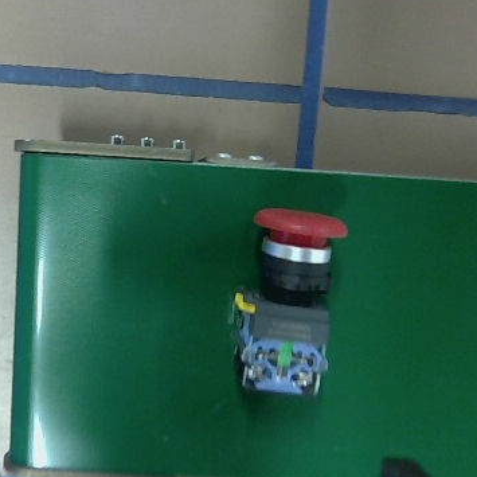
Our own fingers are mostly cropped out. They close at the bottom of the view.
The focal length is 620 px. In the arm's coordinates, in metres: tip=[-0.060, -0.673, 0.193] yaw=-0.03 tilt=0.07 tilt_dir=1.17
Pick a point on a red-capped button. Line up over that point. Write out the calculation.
Red-capped button: pixel (292, 227)
Spot straight below the gripper: (168, 355)
Error right in the image ≈ 0.055 m
Error up in the image ≈ 0.061 m
Image right, in the arm's axes = (cos(yaw), sin(yaw)) = (cos(-0.03), sin(-0.03)) = (1.000, -0.030)
Image up, in the arm's axes = (-sin(yaw), cos(yaw)) = (0.030, 1.000)
Move = error right * image right + error up * image up = 0.055 * (1.000, -0.030) + 0.061 * (0.030, 1.000) = (0.057, 0.059) m
New position = tip + move = (-0.060, -0.673) + (0.057, 0.059) = (-0.003, -0.614) m
Length of the move = sqrt(0.057^2 + 0.059^2) = 0.082 m
Lined up already (within 0.02 m)? 0.082 >= 0.02, so no
